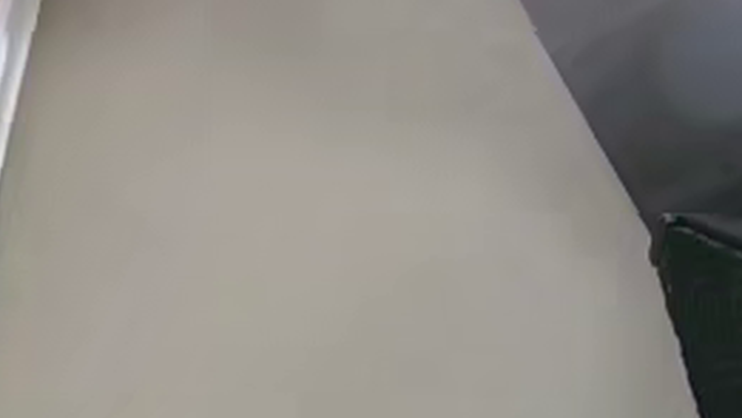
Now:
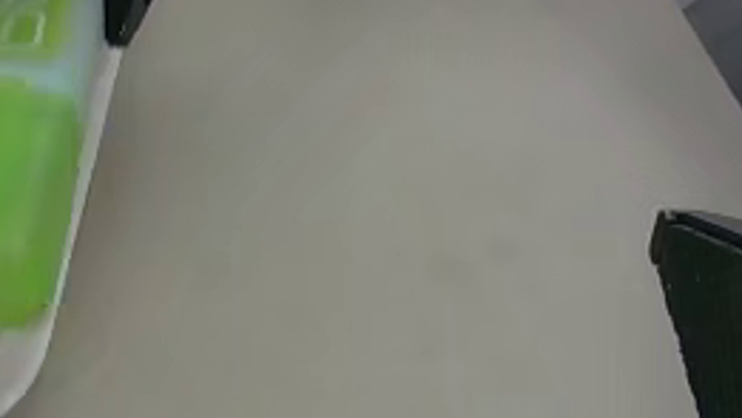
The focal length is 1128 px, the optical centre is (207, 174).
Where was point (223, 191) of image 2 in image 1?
[106, 312]
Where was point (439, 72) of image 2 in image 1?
[330, 177]
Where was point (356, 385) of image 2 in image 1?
out of view
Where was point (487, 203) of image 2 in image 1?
[379, 323]
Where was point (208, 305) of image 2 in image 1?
out of view
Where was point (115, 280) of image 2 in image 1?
out of view
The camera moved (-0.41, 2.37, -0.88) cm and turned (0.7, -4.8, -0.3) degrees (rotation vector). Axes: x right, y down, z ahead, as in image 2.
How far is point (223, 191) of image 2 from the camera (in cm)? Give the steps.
Match in image 1: (106, 312)
Lens distortion: small
With the camera's turn undone = (106, 312) rotated by (-0.7, 4.8, 0.3) degrees = (200, 325)
Disparity in y = 325 - 191 = 134 px
Pixels from centre = 325 - 174 = 151 px
Depth = (focal length * move down - pixels from centre * move ahead) / disparity = (1128 * 2.37 - 151 * (-0.88)) / 134 = (2673.36 - (-132.88)) / 134 = 2806.24 / 134 = 20.9 cm
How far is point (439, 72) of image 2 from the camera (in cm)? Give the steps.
Match in image 1: (330, 177)
Lens distortion: small
With the camera's turn undone = (330, 177) rotated by (-0.7, 4.8, 0.3) degrees = (427, 192)
Disparity in y = 192 - 72 = 120 px
Pixels from centre = 192 - 174 = 18 px
Depth = (focal length * move down - pixels from centre * move ahead) / disparity = (1128 * 2.37 - 18 * (-0.88)) / 120 = (2673.36 - (-15.84)) / 120 = 2689.2 / 120 = 22.4 cm
